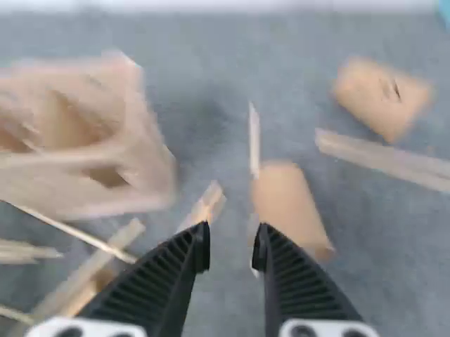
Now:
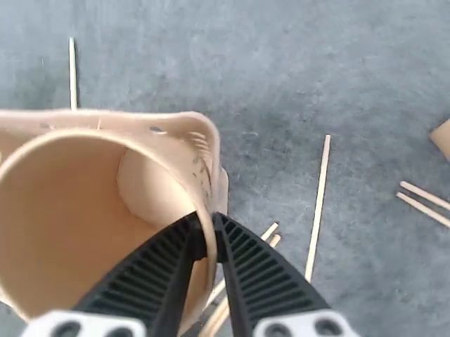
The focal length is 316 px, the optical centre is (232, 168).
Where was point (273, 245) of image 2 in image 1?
[220, 203]
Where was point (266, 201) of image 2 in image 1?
[209, 168]
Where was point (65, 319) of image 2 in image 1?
on the gripper
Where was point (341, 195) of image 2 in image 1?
[271, 153]
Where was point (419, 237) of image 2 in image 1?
[340, 175]
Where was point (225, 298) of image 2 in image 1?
hidden
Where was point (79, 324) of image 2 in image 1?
on the gripper
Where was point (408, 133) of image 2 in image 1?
[315, 97]
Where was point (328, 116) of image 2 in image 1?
[249, 95]
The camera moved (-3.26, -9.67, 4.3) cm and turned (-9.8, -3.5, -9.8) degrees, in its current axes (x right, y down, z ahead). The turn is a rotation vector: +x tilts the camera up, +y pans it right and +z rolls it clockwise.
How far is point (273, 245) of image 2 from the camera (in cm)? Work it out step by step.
In image 1: (220, 203)
Lens distortion: small
Without the rotation = (220, 203) rotated by (9.8, 3.5, 9.8) degrees = (238, 148)
Disparity in y = 148 − 245 = -97 px
Pixels from centre = 148 − 168 = -20 px
Depth = (focal length × move down − pixels from centre × move ahead) / disparity = (316 × (-9.67) − (-20) × 4.3) / (-97) = (-3055.72 − (-86)) / (-97) = -2969.72 / (-97) = 30.6 cm
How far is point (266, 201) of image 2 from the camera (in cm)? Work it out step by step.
In image 1: (209, 168)
Lens distortion: small
Without the rotation = (209, 168) rotated by (9.8, 3.5, 9.8) degrees = (233, 111)
Disparity in y = 111 − 201 = -90 px
Pixels from centre = 111 − 168 = -57 px
Depth = (focal length × move down − pixels from centre × move ahead) / disparity = (316 × (-9.67) − (-57) × 4.3) / (-90) = (-3055.72 − (-245.1)) / (-90) = -2810.62 / (-90) = 31.2 cm
